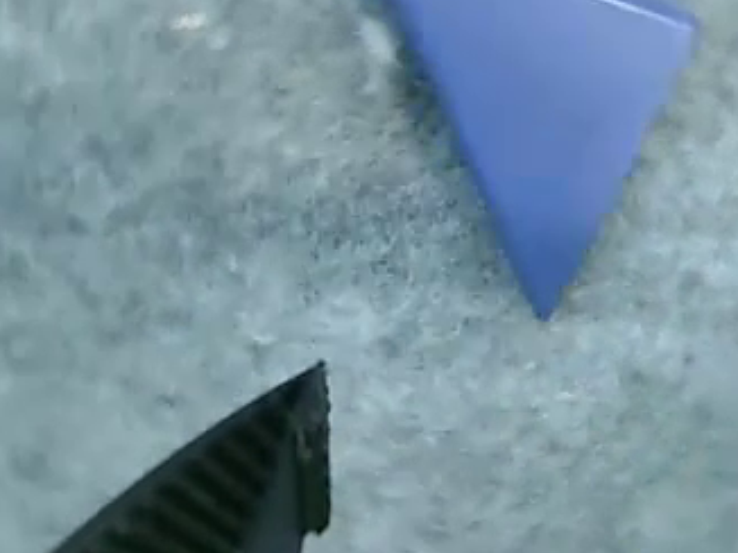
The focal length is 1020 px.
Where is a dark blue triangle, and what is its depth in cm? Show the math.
Location: (535, 114)
Endpoints: (445, 111), (667, 3)
Span in the image = sqrt((667 - 445)**2 + (111 - 3)**2) = 247 px
Actual span ~ 3.1 cm
Depth = focal length * actual span / span in the image = 1020 * 3.1 / 247 = 12.8 cm
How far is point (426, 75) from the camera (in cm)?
13.9
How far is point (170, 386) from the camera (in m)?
0.161
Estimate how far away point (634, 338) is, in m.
0.152
